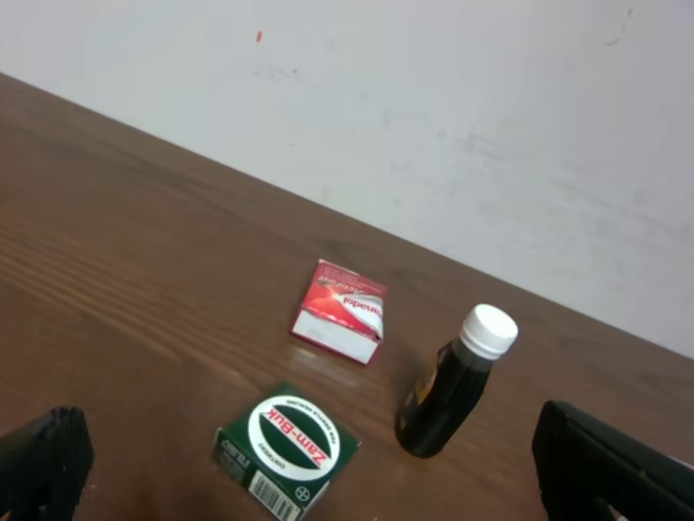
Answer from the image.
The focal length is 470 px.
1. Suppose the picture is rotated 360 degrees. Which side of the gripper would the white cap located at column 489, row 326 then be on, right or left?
Right.
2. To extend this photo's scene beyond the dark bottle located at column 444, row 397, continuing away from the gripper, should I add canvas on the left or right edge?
Right.
